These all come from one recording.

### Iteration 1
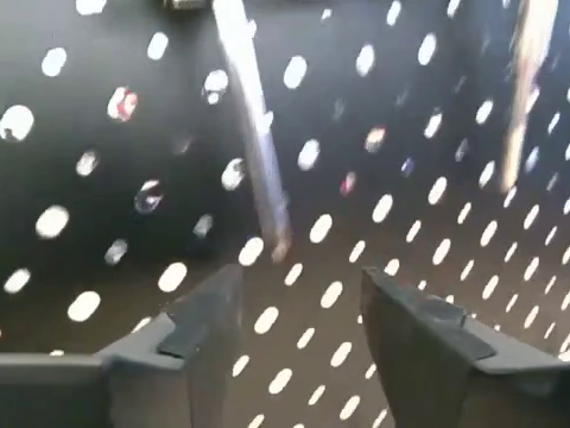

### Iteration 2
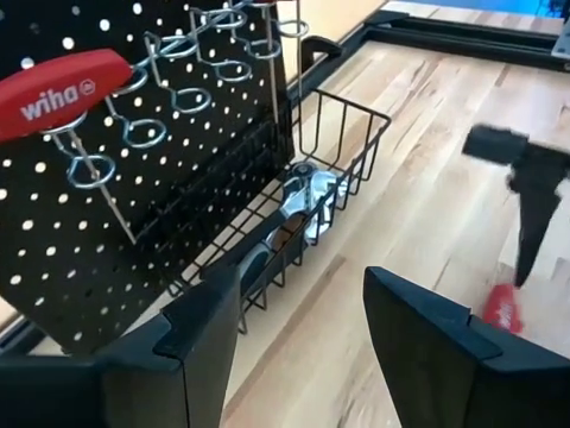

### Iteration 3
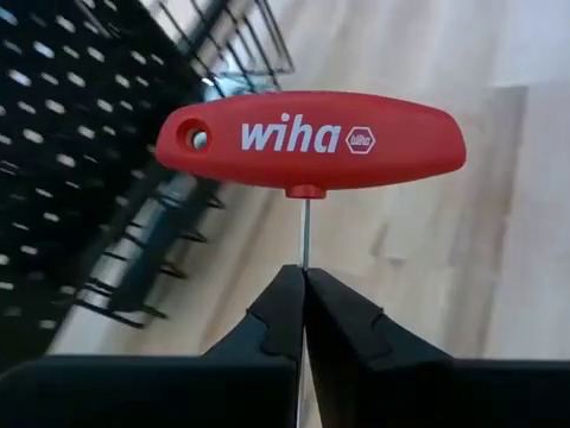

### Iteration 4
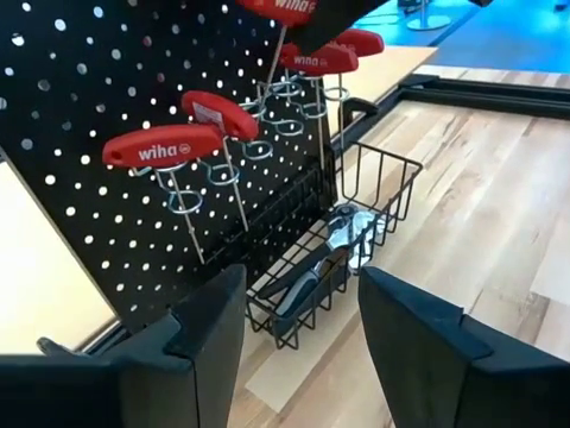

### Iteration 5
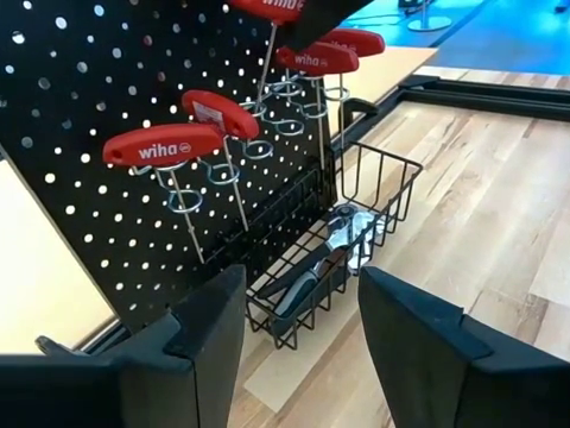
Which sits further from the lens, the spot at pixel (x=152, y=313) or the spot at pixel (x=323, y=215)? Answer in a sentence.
The spot at pixel (x=323, y=215) is farther.
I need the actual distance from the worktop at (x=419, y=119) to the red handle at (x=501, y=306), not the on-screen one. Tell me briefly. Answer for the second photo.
Roughly 285mm in a straight line.
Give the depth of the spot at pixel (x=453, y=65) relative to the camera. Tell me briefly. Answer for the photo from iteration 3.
Roughly 265mm from the viewpoint.
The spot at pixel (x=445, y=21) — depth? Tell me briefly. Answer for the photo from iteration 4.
3608mm, roughly.
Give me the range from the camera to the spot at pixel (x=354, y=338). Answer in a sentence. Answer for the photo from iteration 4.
That's 391mm.
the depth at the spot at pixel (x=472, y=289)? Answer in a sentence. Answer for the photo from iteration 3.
The spot at pixel (x=472, y=289) sits about 185mm away.
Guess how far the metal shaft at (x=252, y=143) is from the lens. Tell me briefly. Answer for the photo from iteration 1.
Roughly 108mm from the viewpoint.
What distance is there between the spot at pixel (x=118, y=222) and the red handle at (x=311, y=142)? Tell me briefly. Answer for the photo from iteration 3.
Roughly 197mm.
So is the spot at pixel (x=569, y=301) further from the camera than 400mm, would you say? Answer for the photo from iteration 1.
No
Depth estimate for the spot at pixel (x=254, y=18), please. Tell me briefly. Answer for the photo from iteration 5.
Close to 331mm.
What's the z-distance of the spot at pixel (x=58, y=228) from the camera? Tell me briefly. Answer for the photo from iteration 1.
Looks like 94mm.
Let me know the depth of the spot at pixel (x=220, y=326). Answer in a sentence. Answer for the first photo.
I'd say 76mm.
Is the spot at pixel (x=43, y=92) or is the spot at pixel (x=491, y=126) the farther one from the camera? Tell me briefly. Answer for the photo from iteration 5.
The spot at pixel (x=491, y=126), by depth.
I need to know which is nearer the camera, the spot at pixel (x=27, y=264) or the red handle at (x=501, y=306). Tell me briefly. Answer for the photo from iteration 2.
The spot at pixel (x=27, y=264), by the look of it.
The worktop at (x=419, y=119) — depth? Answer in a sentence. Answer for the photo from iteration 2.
That's 533mm.
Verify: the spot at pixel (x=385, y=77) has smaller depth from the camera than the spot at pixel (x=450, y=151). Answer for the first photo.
Yes
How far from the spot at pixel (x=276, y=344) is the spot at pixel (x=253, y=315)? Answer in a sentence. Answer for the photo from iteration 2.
I'd say 36mm.
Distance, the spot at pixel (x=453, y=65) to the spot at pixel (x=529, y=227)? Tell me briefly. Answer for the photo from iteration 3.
Looks like 132mm.
